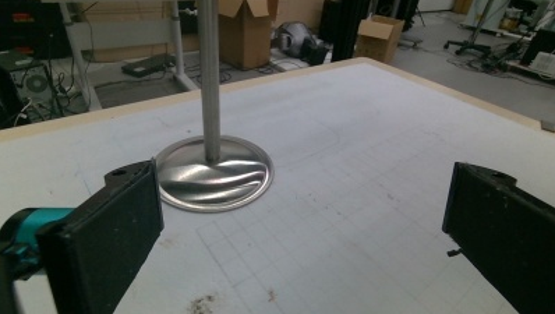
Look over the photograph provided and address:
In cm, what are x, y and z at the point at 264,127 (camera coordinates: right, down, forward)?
(-2.1, -4.5, 46.4)

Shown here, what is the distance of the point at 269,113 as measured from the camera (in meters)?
0.503

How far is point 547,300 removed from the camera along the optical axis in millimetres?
61

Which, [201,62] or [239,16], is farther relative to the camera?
[239,16]

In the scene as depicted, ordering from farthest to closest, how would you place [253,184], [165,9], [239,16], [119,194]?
[239,16], [165,9], [253,184], [119,194]

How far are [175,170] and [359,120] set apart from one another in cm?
30.8

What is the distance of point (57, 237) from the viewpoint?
5.0cm

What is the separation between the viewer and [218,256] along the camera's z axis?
0.892 feet

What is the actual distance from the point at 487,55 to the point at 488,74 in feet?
1.735

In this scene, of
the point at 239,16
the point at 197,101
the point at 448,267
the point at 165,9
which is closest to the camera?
the point at 448,267

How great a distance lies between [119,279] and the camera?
0.215 ft

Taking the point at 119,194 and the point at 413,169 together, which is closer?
the point at 119,194

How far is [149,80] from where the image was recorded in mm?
2030

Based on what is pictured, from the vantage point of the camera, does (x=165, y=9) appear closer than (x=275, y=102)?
No

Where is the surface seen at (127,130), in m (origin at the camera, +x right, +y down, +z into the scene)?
(-0.213, -0.038, 0.425)

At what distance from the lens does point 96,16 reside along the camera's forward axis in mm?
1723

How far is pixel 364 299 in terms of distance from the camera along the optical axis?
250 millimetres

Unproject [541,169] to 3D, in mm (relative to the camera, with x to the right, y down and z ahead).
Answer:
(379, 18, 437)

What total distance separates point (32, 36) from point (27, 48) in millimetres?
87

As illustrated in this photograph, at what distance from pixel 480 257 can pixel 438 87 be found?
27.66 inches

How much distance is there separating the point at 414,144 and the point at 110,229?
18.42 inches

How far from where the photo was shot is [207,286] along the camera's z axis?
0.247 m

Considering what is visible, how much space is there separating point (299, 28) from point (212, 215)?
251.1cm
